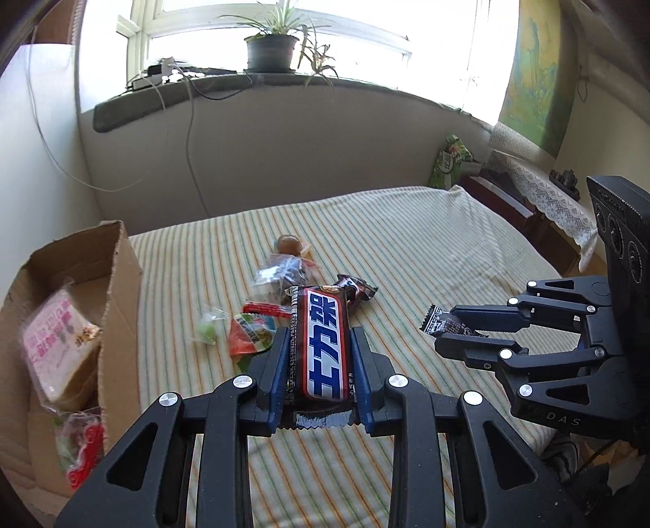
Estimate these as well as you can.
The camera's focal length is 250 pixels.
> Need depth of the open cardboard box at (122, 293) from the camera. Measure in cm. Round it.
About 16 cm.
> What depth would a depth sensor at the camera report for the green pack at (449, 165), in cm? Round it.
About 84 cm.
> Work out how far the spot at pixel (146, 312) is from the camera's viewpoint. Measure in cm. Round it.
About 19 cm.
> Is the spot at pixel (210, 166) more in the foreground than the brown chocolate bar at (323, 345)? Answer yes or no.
No.
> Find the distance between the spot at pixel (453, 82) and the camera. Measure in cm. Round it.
About 77 cm.
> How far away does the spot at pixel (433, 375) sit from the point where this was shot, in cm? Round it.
About 18 cm.
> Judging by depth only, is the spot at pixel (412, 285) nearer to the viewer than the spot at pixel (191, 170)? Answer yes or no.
Yes.
